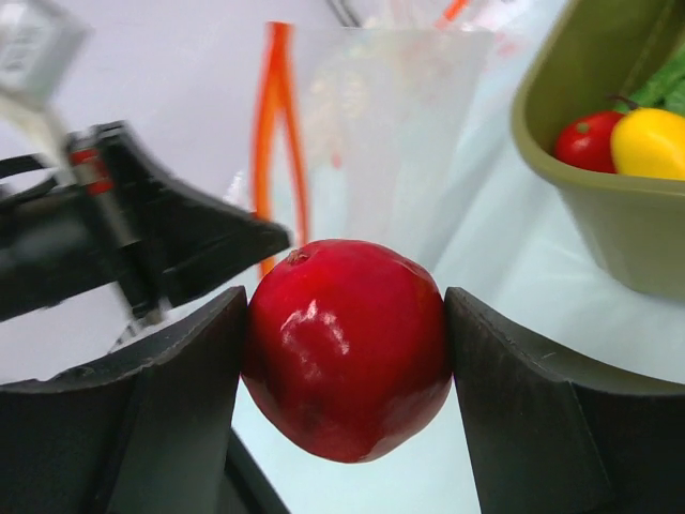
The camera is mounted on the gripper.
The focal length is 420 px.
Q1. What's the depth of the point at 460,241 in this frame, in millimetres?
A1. Approximately 463 millimetres.

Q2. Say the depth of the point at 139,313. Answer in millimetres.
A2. I'd say 215 millimetres.

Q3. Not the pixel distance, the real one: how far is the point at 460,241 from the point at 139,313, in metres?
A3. It comes to 0.342 metres.

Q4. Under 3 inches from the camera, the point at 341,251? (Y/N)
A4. N

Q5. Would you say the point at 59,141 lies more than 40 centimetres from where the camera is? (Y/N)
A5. N

